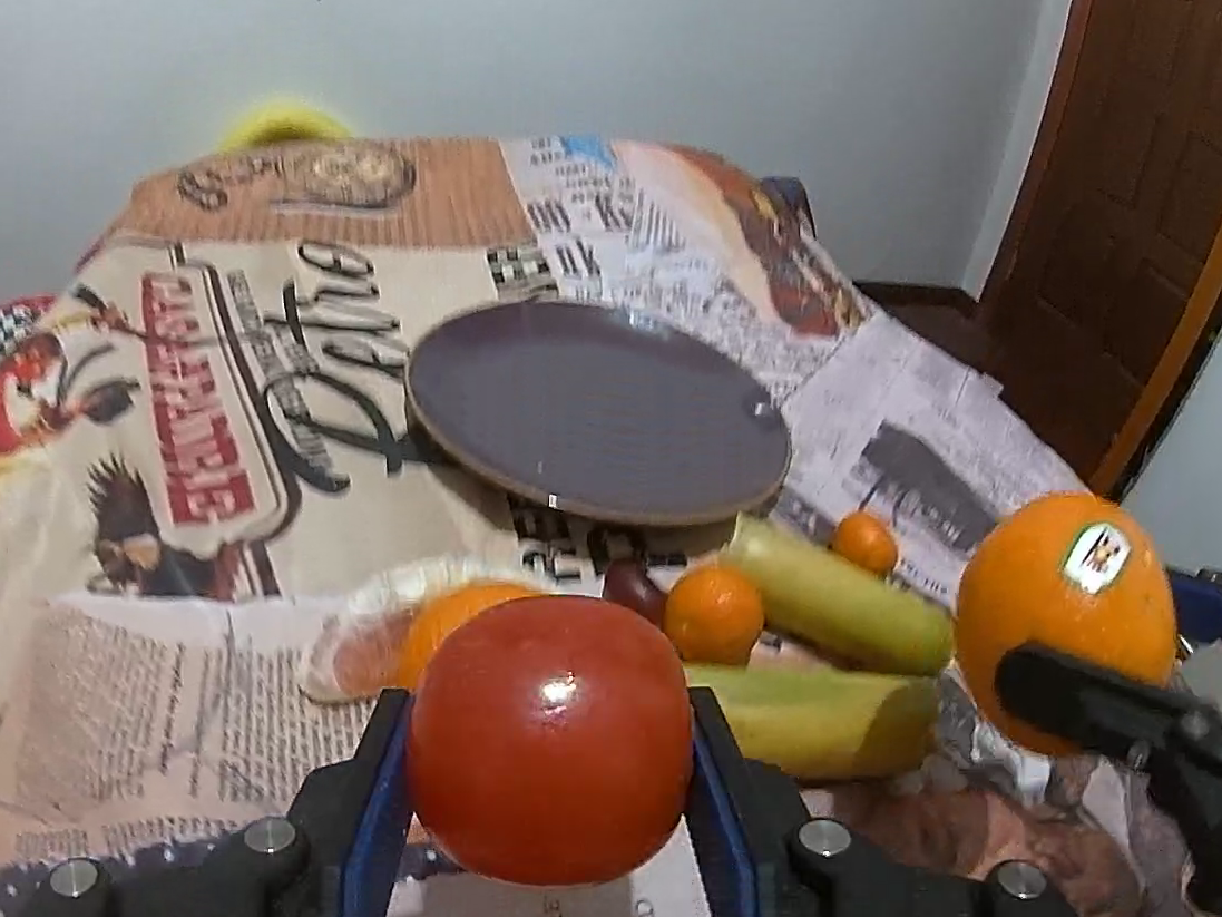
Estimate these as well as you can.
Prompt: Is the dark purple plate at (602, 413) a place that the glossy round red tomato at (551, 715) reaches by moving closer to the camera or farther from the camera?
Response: farther

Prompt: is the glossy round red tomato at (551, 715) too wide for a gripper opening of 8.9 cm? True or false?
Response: false

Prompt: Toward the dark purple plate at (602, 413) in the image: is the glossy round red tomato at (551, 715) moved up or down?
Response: up

